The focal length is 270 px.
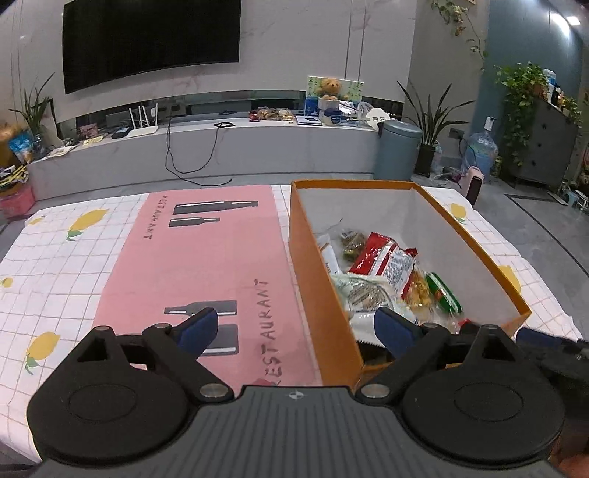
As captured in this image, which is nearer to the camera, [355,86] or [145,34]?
[145,34]

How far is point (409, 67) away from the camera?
1.53 metres

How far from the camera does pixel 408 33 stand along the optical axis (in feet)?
4.48

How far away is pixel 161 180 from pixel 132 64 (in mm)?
767

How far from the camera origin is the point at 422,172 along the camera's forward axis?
1816mm

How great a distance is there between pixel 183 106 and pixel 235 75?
379 mm

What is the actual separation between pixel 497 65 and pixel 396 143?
1.51 meters

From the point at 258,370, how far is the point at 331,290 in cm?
13.0

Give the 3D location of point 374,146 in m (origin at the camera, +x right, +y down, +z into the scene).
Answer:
(0.489, -0.639, 1.614)

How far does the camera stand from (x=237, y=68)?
1387 millimetres

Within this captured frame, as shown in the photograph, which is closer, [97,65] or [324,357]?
[324,357]

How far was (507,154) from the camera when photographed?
1.97 meters

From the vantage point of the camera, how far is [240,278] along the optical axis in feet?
1.26

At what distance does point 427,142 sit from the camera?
173.9 centimetres

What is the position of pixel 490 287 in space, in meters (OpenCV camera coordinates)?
(0.232, 0.048, 0.269)

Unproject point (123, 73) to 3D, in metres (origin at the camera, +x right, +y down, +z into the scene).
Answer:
(-1.019, -1.024, 1.140)

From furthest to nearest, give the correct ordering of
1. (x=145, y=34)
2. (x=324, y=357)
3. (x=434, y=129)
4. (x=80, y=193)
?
(x=434, y=129)
(x=80, y=193)
(x=145, y=34)
(x=324, y=357)

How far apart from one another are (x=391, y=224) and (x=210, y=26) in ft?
4.91

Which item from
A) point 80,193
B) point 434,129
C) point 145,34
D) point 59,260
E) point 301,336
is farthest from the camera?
point 434,129

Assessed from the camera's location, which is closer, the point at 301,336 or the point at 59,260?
the point at 301,336

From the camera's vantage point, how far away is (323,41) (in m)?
1.37

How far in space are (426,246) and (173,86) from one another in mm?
1674

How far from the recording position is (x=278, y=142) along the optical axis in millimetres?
1494
